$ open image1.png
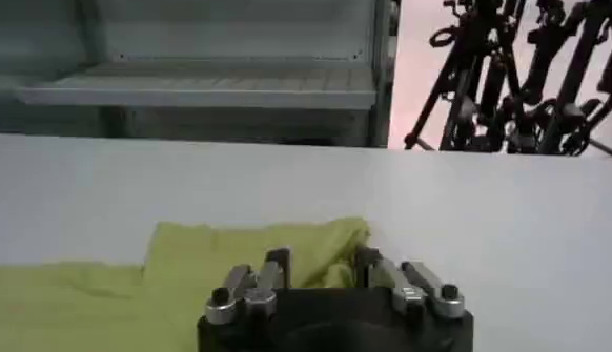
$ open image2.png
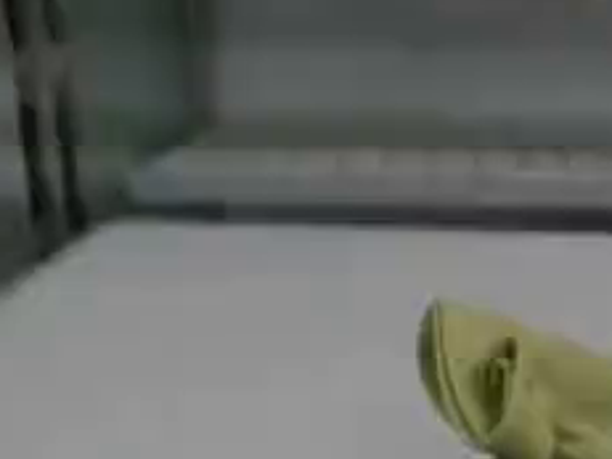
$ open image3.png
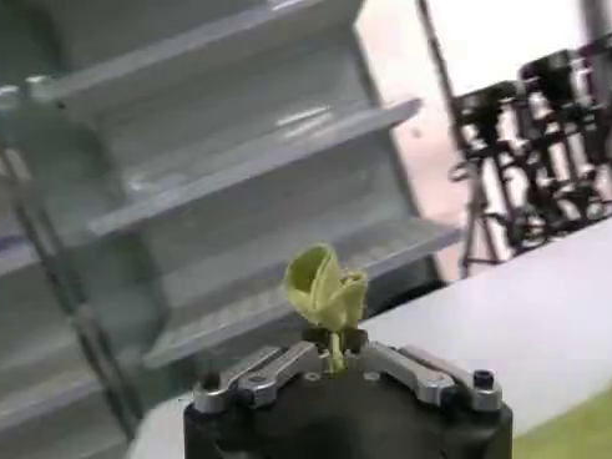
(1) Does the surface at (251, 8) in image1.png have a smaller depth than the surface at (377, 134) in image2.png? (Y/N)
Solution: Y
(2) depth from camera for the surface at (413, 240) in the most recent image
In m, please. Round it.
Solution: 1.16 meters
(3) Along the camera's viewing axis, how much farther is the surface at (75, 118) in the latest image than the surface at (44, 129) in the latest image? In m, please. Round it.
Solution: 0.19 meters
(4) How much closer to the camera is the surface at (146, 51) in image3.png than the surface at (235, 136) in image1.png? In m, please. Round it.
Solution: 0.28 meters
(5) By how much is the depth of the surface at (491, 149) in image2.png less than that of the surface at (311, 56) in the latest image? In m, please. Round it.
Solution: 0.24 meters
